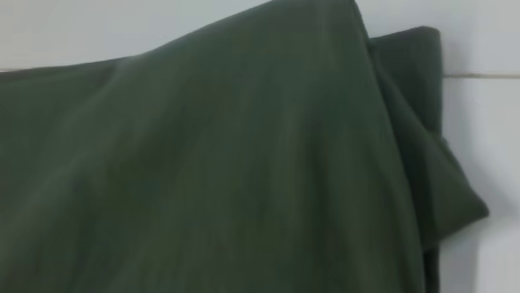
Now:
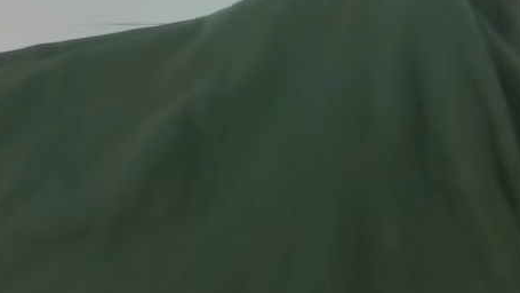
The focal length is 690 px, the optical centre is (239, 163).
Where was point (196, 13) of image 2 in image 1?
[102, 61]
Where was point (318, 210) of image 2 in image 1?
out of view
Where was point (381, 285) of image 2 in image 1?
out of view
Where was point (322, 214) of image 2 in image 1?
out of view
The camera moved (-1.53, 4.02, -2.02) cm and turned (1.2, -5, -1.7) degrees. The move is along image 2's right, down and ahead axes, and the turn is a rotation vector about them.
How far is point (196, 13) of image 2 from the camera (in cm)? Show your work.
In image 1: (102, 61)
Lens distortion: small
With the camera's turn undone = (102, 61) rotated by (-1.2, 5, 1.7) degrees = (167, 74)
Parallax in y = 74 − 13 = 61 px
Pixels from centre = 74 − 163 = -89 px
Depth = (focal length × move down − pixels from centre × move ahead) ÷ parallax = (690 × 4.02 − (-89) × (-2.02)) ÷ 61 = (2773.8 − 179.78) ÷ 61 = 2594.02 ÷ 61 = 42.5 cm
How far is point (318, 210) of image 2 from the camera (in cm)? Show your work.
In image 1: out of view, so can't triangulate
Depth by eye ≈ 30.3 cm
